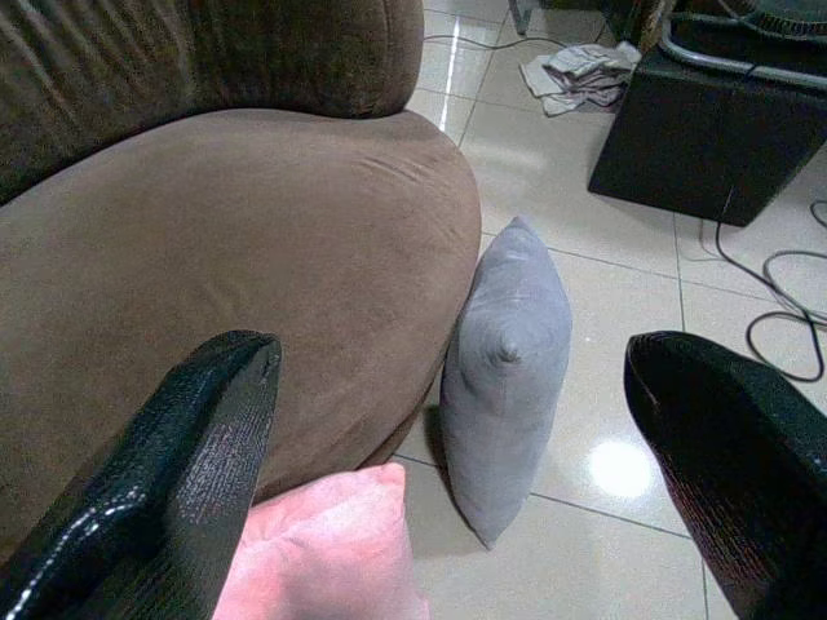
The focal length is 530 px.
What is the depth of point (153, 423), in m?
0.066
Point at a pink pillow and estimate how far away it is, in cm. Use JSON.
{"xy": [330, 549], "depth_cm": 43.9}
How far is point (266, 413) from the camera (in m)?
0.099
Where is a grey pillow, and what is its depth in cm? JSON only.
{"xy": [511, 368], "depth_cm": 53.1}
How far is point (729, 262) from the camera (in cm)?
113.9
